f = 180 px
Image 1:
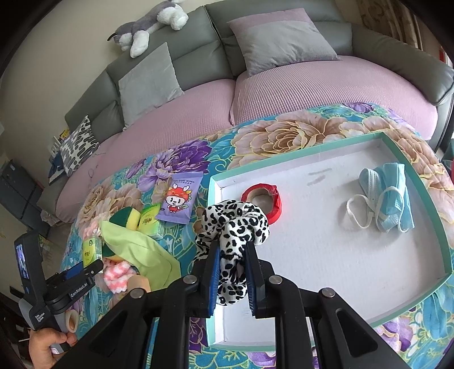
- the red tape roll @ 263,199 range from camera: 23.7 centimetres.
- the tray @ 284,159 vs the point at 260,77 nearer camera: The tray @ 284,159.
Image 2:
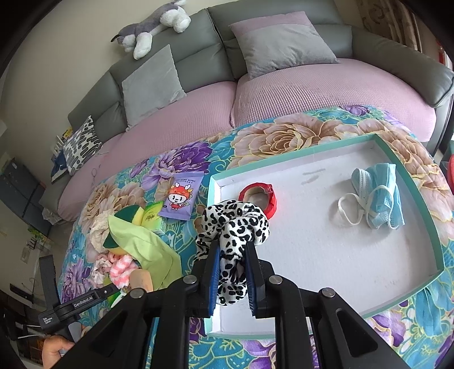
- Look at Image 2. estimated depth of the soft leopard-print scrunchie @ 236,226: 11.8 centimetres.
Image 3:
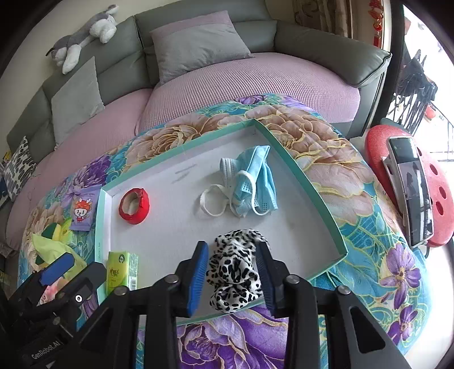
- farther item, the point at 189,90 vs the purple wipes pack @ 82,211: The point at 189,90.
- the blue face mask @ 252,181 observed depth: 17.9 centimetres.
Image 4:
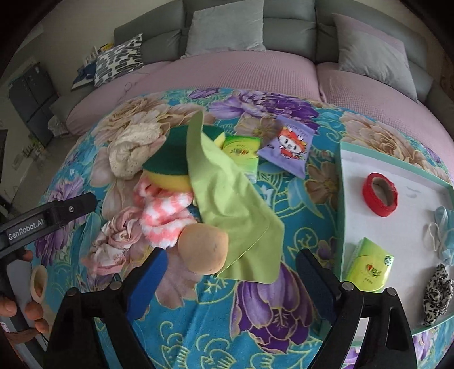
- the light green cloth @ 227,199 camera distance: 18.4 centimetres.
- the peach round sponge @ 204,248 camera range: 14.9 centimetres.
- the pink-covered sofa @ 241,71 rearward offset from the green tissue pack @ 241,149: 20.4 centimetres.
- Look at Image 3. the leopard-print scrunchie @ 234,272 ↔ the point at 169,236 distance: 10.7 centimetres.
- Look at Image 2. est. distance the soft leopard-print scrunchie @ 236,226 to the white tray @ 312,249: 12.0 centimetres.
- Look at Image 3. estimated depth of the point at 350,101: 44.9 centimetres.
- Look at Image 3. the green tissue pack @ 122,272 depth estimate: 16.9 centimetres.
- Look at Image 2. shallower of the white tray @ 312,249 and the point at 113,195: The white tray @ 312,249.
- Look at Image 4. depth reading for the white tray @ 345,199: 14.7 centimetres.
